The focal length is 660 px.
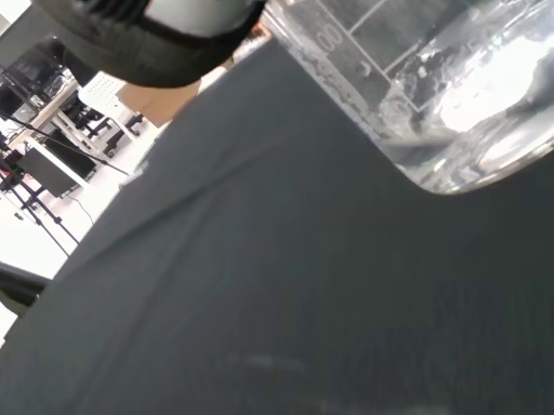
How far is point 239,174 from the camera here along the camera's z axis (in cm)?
49.1

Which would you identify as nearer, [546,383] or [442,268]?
[546,383]

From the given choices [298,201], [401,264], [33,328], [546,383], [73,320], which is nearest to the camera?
[546,383]

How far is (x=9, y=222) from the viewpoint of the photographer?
6.281m

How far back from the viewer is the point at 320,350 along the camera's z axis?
254 mm

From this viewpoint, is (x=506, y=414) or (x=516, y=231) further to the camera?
(x=516, y=231)

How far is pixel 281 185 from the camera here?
0.412 m

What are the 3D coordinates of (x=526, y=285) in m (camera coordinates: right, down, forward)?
(0.076, 0.024, 0.201)

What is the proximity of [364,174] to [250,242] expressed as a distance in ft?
0.270

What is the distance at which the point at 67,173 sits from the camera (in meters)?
6.078

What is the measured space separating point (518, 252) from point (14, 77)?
6784 millimetres

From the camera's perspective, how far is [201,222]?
0.471m

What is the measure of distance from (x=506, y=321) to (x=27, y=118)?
21.970 ft

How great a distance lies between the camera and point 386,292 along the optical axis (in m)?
0.250

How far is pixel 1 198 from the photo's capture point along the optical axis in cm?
629.2

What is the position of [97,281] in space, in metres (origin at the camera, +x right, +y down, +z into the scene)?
(-0.145, 0.060, 0.546)

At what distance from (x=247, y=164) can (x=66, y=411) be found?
0.208 metres

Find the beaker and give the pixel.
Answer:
(467,61)
